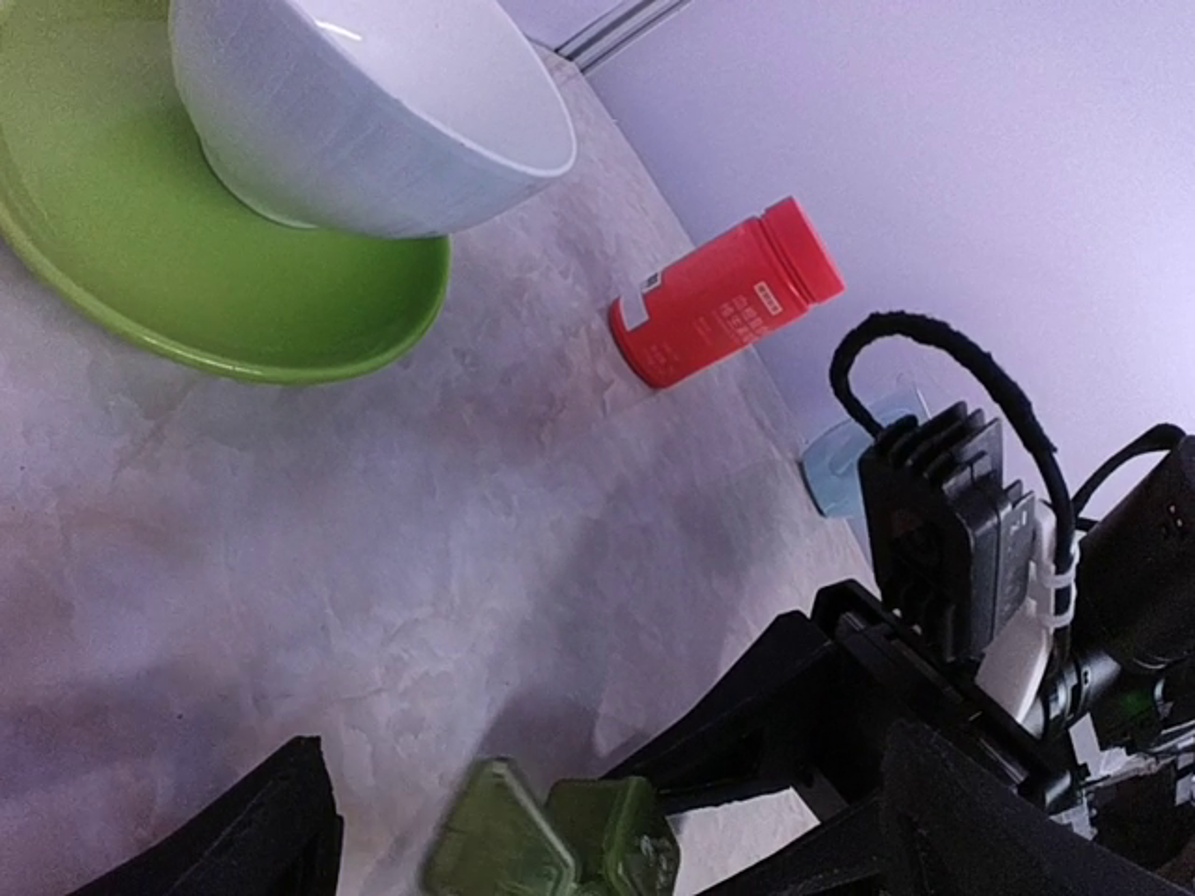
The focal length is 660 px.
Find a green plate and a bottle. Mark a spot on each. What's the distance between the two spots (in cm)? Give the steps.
Green plate: at (118, 213), depth ≈ 11.2 cm
Bottle: at (766, 271), depth ≈ 27.8 cm
Gap across the image ≈ 18.1 cm
Depth gap = 27.8 − 11.2 = 16.6 cm
Straight-line distance = √(gap across the image² + depth gap²) = √(18.1² + 16.6²) = 24.6 cm
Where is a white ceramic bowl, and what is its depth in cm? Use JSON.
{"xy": [363, 116], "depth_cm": 10.5}
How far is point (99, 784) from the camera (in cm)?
7.4
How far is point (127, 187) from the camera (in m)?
0.116
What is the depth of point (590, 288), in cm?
32.0
